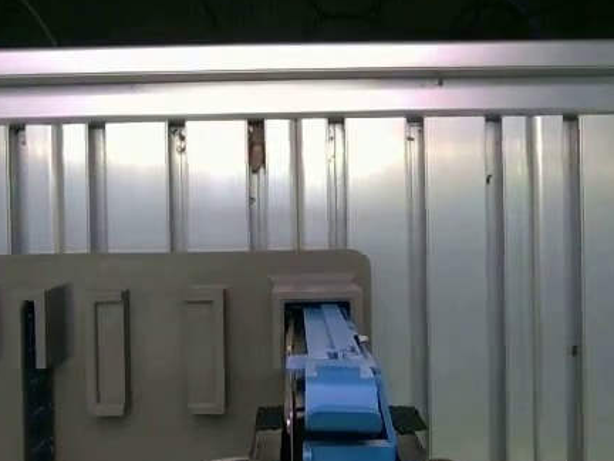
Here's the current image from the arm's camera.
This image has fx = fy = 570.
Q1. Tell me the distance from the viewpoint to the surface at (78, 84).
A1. 11.0 inches

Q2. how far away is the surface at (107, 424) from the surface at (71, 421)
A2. 0.7 inches

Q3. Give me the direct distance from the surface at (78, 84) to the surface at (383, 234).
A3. 6.7 inches

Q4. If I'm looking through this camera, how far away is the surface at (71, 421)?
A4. 10.8 inches

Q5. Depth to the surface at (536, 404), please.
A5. 11.5 inches

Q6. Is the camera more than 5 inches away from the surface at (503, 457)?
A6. yes

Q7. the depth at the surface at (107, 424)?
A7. 10.8 inches

